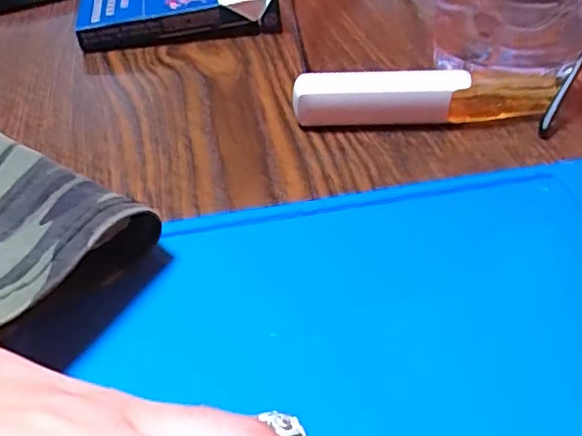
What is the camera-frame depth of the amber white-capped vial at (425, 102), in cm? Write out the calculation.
Edge pixels: (292, 100), (556, 93)
Actual span across the line of sight ≈ 10.7 cm
Span in pixels = √((556 - 292)² + (100 - 93)²) = 264 px
Focal length ≈ 620 px
Distance from the camera = focal length · actual span / span in pixels = 620 · 10.7 / 264 = 25.1 cm
